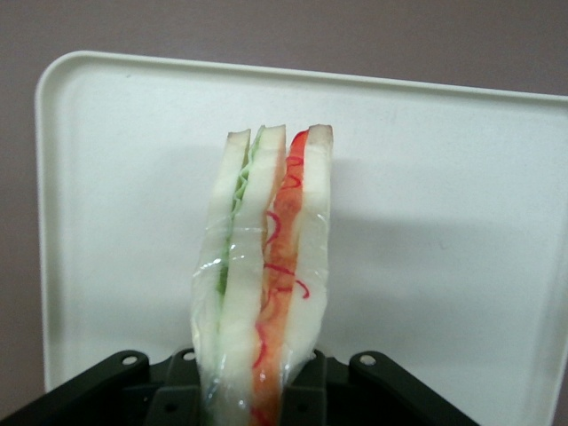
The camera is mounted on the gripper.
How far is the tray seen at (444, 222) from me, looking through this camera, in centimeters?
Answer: roughly 24.1 cm
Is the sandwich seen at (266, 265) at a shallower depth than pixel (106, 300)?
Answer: yes
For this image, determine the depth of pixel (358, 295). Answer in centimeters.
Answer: roughly 24.9 cm
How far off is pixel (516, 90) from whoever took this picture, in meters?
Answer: roughly 0.227 m
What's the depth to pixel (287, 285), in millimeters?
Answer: roughly 111 mm
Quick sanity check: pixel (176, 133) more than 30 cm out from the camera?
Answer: no
